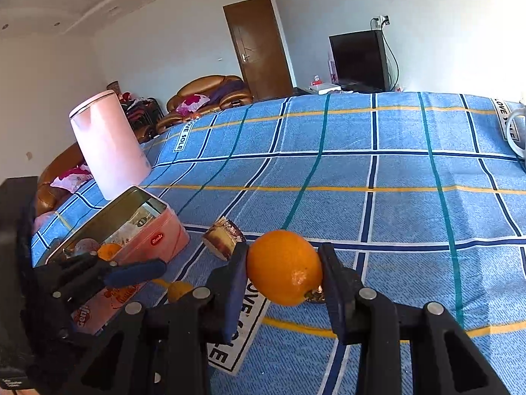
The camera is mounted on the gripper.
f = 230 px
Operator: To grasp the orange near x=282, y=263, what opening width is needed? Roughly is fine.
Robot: around 3 cm
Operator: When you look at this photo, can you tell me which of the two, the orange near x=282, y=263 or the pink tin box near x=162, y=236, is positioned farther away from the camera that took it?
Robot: the pink tin box
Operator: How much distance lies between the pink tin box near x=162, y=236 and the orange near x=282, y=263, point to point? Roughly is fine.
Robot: around 17 cm
